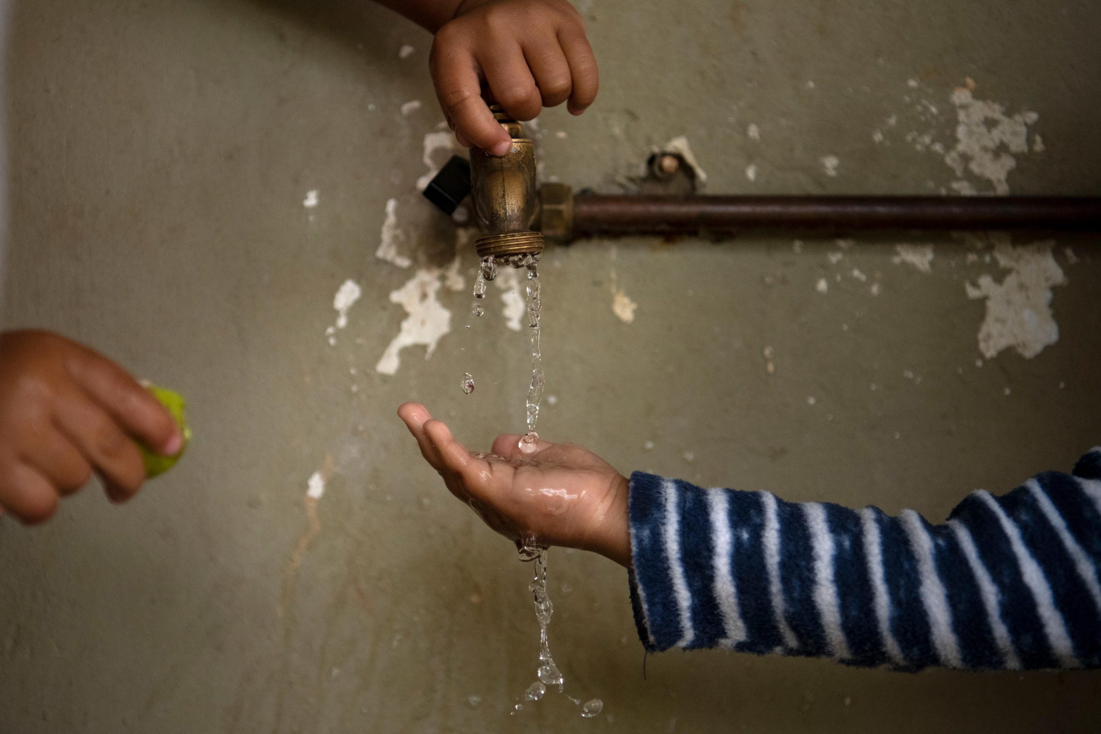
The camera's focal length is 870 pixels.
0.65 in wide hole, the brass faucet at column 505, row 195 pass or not no
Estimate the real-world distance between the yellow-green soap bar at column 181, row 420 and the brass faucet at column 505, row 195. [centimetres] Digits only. 19.7
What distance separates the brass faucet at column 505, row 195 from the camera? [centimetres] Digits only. 46.5
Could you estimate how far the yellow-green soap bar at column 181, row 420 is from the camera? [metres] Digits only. 0.388
